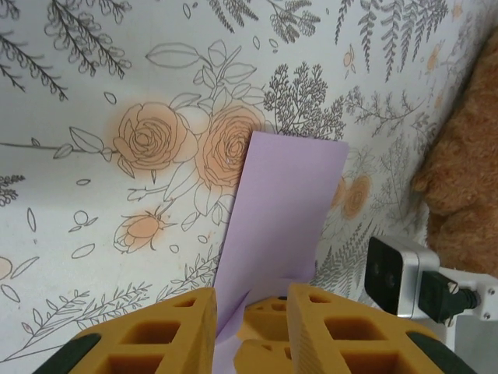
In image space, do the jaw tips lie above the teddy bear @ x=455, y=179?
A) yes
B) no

B

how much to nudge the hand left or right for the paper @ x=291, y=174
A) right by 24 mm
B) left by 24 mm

A

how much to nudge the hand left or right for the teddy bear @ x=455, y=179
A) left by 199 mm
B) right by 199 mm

B

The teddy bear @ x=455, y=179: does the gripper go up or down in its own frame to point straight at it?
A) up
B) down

B

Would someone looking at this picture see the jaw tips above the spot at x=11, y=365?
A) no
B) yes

B

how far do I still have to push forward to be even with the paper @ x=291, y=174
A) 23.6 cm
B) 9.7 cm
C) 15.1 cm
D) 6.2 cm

B

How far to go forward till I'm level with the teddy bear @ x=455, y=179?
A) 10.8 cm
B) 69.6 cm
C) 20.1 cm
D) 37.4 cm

C

